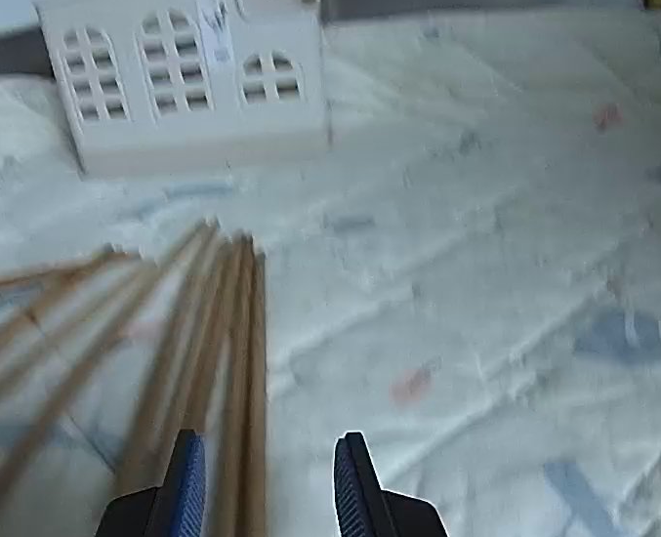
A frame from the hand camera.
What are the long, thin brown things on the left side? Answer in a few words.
Thin wooden sticks
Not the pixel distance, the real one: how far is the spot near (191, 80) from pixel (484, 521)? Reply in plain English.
About 32.3 centimeters.
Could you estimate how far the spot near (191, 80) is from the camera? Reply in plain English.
It's 38.0 centimeters away.
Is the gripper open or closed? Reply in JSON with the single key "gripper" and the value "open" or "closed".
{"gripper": "open"}
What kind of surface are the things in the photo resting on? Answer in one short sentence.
They are resting on a pale, quilted cloth with faded blue and red marks.
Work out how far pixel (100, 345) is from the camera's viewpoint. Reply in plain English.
About 26.1 centimeters.
